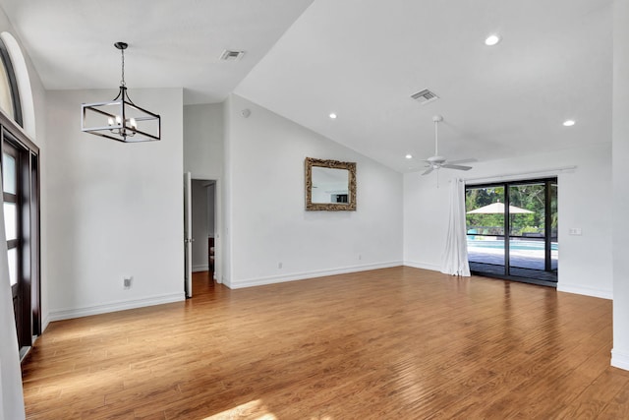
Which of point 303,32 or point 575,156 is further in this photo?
point 575,156

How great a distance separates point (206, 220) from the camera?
308 inches

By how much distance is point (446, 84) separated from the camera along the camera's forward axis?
4324 millimetres

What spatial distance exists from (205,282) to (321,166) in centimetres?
356

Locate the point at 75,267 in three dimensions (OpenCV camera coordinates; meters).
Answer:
(-3.31, 0.79, 4.23)

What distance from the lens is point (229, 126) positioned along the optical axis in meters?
5.90

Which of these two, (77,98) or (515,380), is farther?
(77,98)

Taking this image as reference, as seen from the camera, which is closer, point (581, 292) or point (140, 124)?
point (140, 124)

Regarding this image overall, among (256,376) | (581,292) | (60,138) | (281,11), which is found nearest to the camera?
(256,376)

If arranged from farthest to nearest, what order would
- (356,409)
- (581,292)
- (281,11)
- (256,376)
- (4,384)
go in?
(581,292), (281,11), (256,376), (356,409), (4,384)

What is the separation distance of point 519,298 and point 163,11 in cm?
638

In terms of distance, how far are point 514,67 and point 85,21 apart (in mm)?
4695

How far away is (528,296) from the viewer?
5.32 metres

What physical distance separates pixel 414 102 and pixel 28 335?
5.82 m

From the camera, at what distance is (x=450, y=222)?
23.8 feet

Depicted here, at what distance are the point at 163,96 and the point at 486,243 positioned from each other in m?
7.44

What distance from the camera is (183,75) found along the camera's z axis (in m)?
4.47

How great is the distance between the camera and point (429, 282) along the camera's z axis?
6.38 metres

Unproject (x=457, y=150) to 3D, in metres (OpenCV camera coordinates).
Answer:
(3.01, -1.24, 6.43)

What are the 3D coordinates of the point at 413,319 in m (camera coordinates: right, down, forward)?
(1.35, 1.49, 4.17)

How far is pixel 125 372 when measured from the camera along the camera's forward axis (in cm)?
279

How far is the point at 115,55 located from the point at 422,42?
3.63 metres

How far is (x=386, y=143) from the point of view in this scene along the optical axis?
678cm
